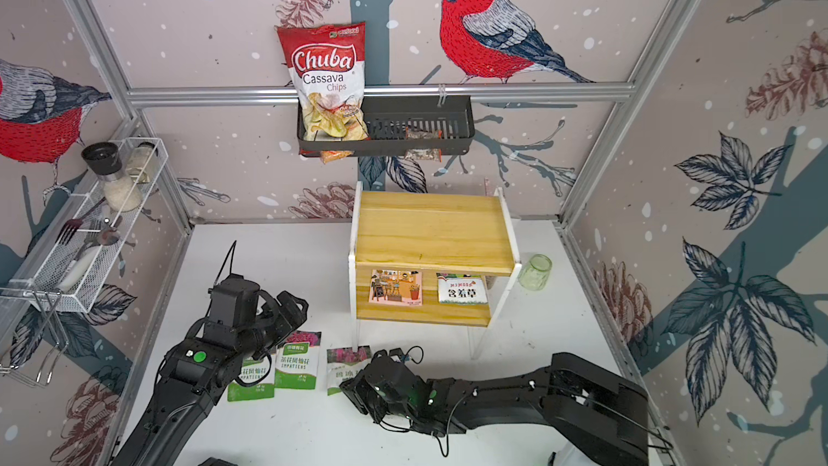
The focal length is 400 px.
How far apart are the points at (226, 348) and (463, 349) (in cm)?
59.7
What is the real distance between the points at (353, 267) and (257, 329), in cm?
19.3
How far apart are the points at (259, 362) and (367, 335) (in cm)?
26.5
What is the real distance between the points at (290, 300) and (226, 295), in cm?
15.2
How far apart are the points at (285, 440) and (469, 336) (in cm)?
48.5
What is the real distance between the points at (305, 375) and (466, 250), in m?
0.471
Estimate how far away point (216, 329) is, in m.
0.561
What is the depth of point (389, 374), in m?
0.652
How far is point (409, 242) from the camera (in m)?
0.736
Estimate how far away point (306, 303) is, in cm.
74.9
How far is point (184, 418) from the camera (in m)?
0.466
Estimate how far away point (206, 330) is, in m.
0.564
